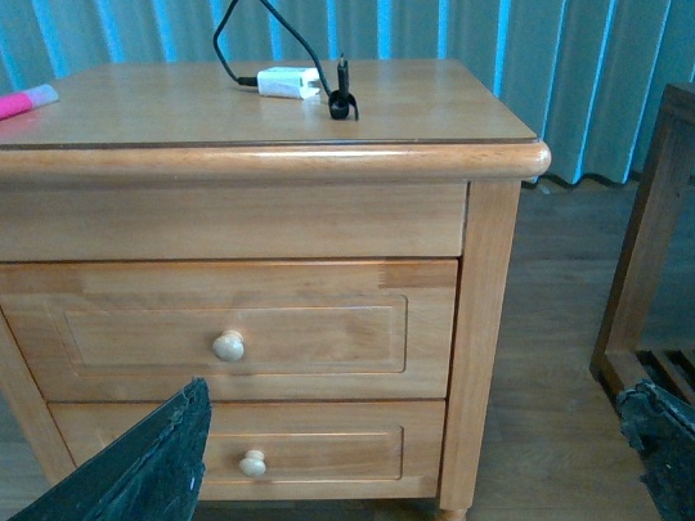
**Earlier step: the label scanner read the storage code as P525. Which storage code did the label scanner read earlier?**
P525

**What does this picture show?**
A wooden cabinet with drawers stands in front of a curtain, with a few small items on its top and a gripper's fingers at the bottom of the view.

**Where along the depth axis is the spot at (x=379, y=49), counting from the camera?**
137 centimetres or so.

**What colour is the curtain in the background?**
The curtain is blue.

**Which sits in front relative to the camera, the point near (x=646, y=228) or the spot at (x=402, y=278)?**
It's the spot at (x=402, y=278).

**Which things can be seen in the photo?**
Cabinet, cable, white adapter, marker-like object, curtain, slatted wooden furniture, gripper fingers

